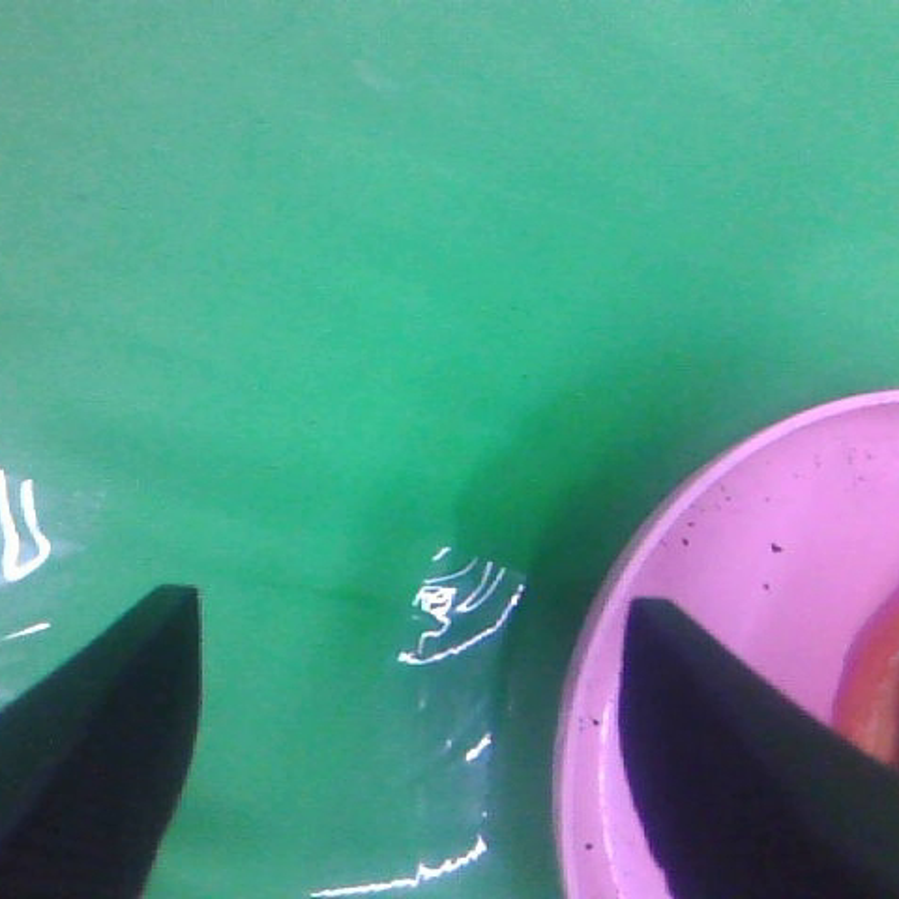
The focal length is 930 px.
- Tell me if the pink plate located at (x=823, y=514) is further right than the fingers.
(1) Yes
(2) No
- (1)
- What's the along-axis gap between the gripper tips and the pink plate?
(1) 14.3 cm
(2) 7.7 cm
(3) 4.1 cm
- (1)
